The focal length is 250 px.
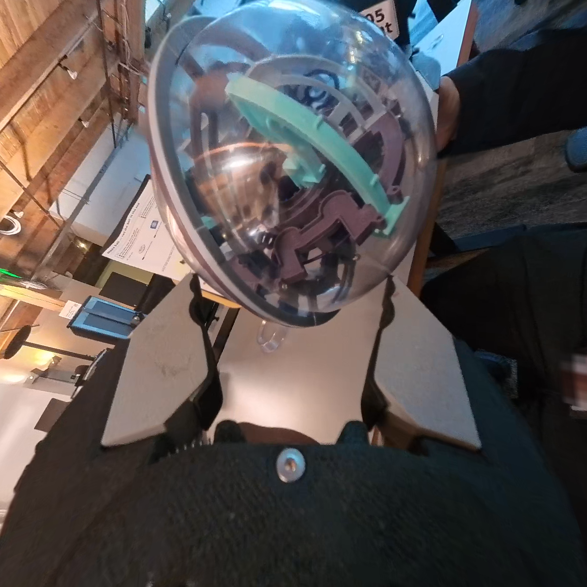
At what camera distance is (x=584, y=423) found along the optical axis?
272 millimetres

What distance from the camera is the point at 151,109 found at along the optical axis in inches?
3.35

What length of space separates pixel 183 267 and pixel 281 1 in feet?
2.11

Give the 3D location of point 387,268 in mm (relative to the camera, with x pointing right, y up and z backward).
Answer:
(45, 12, -118)

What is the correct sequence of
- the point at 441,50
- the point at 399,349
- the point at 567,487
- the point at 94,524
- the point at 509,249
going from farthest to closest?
1. the point at 441,50
2. the point at 509,249
3. the point at 567,487
4. the point at 399,349
5. the point at 94,524

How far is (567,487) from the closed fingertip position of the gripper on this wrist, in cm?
38.4

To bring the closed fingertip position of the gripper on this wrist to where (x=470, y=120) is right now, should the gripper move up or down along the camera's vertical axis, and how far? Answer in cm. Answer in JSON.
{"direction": "up", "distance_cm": 16.9}

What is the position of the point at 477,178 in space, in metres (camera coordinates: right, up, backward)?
(0.867, 0.543, -1.163)

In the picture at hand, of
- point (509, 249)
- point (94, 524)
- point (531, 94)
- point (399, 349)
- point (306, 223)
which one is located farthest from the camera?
point (509, 249)

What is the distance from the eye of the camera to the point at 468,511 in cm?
4.4

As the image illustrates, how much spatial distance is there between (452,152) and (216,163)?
317 millimetres

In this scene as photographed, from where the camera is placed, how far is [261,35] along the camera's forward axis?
98mm

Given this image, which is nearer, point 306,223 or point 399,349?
point 399,349

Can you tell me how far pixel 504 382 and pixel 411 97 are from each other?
0.45 metres

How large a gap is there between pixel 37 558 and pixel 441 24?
0.90 meters

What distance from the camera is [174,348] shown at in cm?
8.1

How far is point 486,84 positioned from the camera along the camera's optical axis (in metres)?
0.24

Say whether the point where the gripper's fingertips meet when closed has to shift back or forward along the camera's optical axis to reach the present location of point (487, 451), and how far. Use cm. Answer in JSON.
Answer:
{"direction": "back", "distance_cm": 9.7}

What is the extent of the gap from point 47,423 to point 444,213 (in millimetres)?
3810

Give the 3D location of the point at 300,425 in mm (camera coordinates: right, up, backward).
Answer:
(11, -204, -380)

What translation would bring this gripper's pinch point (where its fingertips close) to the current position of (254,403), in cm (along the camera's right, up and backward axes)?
(-8.0, -24.2, -35.5)

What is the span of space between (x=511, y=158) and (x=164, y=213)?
4.954ft

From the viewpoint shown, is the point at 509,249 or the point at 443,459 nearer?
the point at 443,459

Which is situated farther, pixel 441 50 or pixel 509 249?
pixel 441 50

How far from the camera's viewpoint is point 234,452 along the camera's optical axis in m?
0.05

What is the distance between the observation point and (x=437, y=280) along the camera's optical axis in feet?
1.71

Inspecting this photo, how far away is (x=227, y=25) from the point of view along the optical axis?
0.317ft
